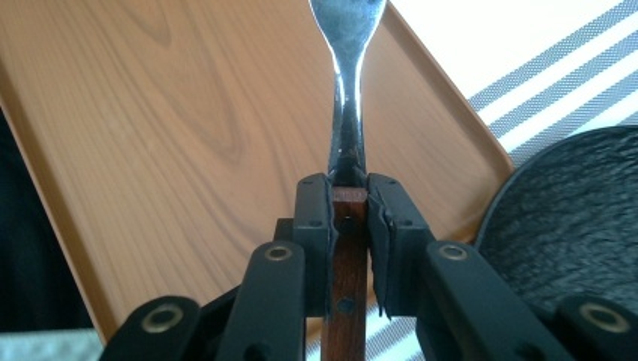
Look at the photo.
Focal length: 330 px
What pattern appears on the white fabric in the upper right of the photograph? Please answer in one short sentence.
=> The white fabric has a pattern of grey stripes.
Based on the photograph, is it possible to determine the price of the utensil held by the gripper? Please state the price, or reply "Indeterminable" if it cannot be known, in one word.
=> Indeterminable
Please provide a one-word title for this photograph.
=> Grasp
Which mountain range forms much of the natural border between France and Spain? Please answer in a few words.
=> The Pyrenees mountains
Which is closer to the camera if you compare the spot at pixel <613, 62> and the spot at pixel <569, 253>?
=> spot at pixel <569, 253>
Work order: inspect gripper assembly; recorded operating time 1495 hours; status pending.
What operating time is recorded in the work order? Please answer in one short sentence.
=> The recorded operating time is 1495 hours.
